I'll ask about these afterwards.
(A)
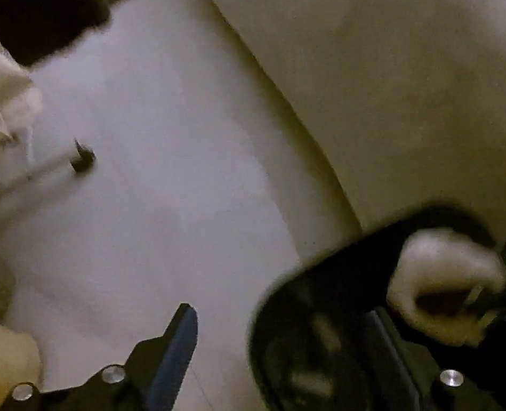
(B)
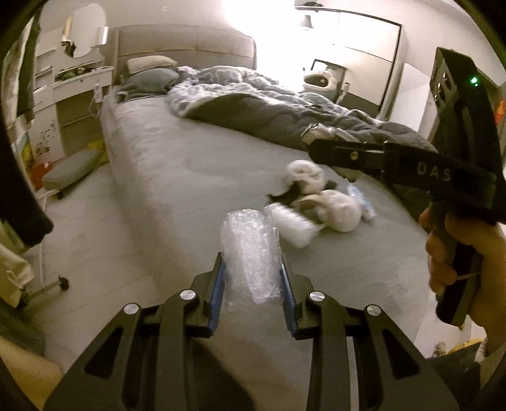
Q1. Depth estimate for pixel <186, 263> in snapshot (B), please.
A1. Judging by eye, pixel <186, 263> in snapshot (B) is 223 mm from the camera.

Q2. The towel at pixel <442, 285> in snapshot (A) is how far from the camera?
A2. The distance between the lens and the towel at pixel <442, 285> in snapshot (A) is 154 mm.

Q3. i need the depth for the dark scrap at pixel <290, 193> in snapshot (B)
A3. The dark scrap at pixel <290, 193> in snapshot (B) has a depth from the camera of 286 mm.

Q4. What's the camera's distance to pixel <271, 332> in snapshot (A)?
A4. Pixel <271, 332> in snapshot (A) lies at roughly 182 mm from the camera.

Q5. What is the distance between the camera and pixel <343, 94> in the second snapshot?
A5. The distance between the camera and pixel <343, 94> in the second snapshot comes out to 1718 mm.

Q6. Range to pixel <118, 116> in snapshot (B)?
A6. Pixel <118, 116> in snapshot (B) appears at a camera distance of 645 mm.

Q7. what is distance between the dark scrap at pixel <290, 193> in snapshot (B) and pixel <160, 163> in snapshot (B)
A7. Taking depth into account, the dark scrap at pixel <290, 193> in snapshot (B) and pixel <160, 163> in snapshot (B) are 258 mm apart.

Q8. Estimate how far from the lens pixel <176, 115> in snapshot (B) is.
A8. The camera sees pixel <176, 115> in snapshot (B) at a depth of 574 mm.

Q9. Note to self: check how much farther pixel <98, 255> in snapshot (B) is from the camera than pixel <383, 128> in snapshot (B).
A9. From the camera, pixel <98, 255> in snapshot (B) is more distant than pixel <383, 128> in snapshot (B) by 82 mm.

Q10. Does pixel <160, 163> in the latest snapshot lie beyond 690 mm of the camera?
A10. Nope

